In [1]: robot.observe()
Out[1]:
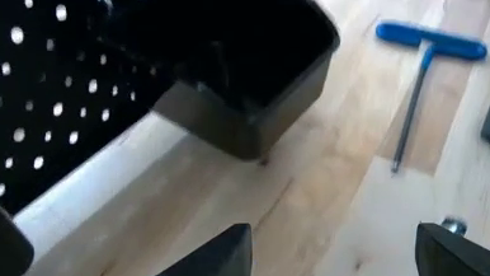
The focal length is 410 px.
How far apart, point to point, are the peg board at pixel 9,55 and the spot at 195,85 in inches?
approx 3.8 inches
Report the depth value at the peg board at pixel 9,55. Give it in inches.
Approximately 8.9 inches.
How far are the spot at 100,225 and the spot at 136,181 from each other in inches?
I'd say 1.5 inches.
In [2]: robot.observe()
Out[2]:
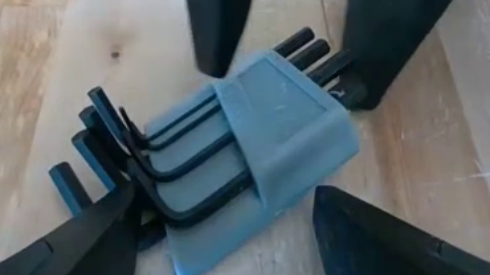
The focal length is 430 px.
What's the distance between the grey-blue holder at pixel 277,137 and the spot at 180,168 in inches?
Estimated: 1.0 inches.
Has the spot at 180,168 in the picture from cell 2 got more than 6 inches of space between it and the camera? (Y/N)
N
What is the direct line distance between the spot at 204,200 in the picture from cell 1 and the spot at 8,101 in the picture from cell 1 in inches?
Just about 4.8 inches.
